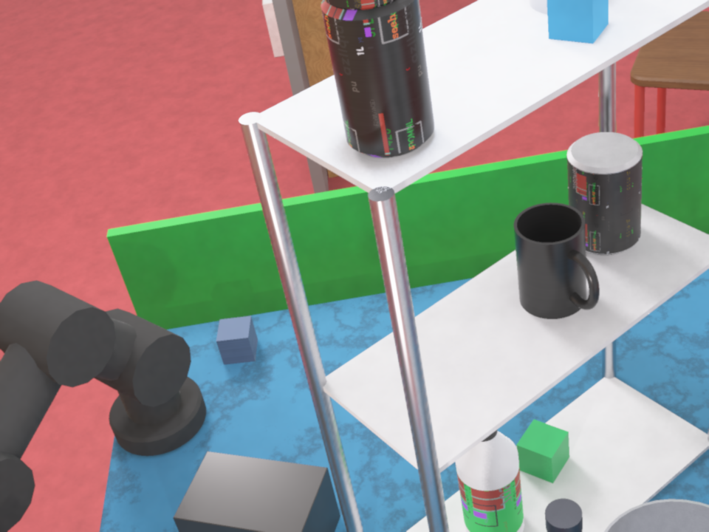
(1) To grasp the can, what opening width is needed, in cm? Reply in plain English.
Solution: Roughly 7.2cm.
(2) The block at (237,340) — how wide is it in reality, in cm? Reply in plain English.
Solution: Looks like 6.1cm.
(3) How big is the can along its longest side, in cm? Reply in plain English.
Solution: About 12.6cm.
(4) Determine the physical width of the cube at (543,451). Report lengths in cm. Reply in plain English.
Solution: Roughly 6.5cm.
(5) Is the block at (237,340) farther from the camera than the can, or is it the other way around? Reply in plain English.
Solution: The farther one is the block.
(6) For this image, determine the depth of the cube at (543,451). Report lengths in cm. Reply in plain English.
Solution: About 120.3cm from the camera.
